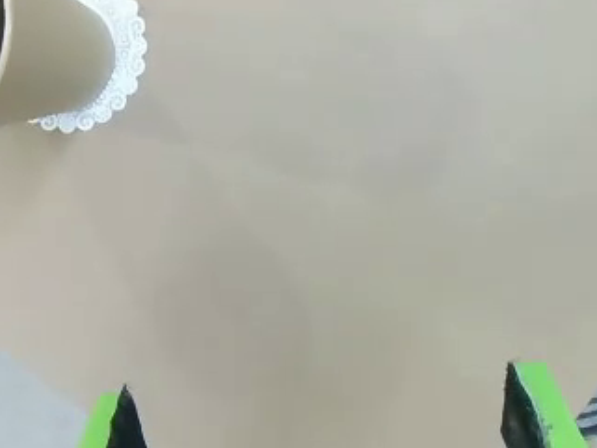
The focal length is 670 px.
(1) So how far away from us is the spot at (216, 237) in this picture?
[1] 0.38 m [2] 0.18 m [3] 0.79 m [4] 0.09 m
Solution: [1]
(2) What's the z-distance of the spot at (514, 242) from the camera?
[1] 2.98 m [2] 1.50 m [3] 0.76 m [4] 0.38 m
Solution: [4]
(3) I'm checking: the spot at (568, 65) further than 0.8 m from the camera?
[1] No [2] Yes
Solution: [1]
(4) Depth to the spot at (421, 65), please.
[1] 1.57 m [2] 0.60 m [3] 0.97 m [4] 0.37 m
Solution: [4]
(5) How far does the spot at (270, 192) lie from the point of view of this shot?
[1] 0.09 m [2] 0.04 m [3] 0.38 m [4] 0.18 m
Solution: [3]
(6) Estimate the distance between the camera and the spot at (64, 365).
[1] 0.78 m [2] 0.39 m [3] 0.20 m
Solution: [2]
